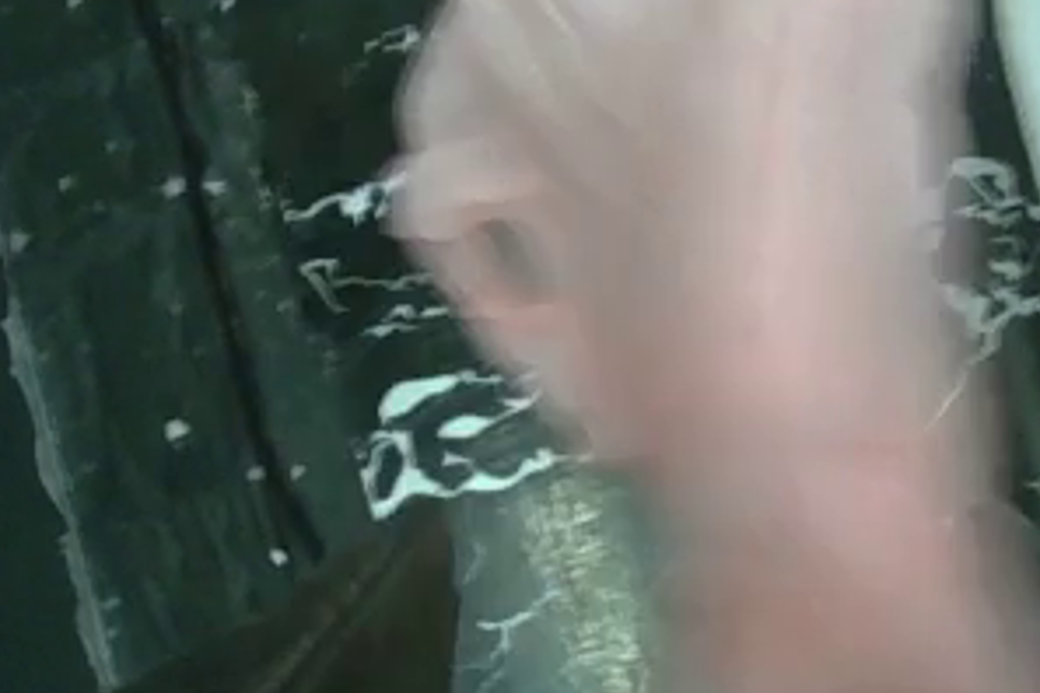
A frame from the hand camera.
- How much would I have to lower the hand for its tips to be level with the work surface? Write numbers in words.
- Thirty-one centimetres
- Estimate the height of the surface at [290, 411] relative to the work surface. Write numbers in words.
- Zero centimetres
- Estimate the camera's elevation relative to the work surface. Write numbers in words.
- Forty-five centimetres
